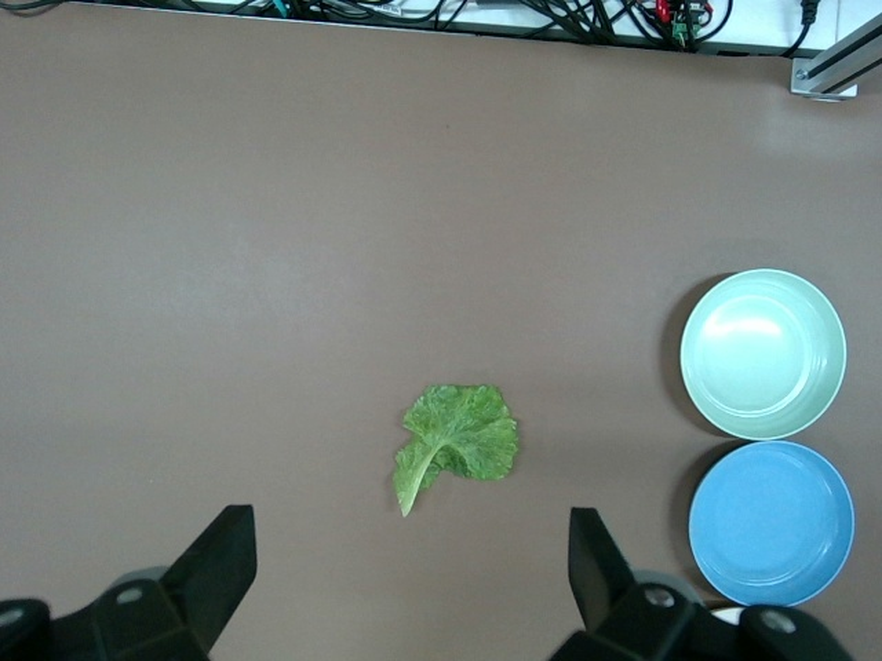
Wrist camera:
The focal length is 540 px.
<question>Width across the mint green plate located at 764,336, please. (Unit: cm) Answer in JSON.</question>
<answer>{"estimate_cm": 19.7}</answer>
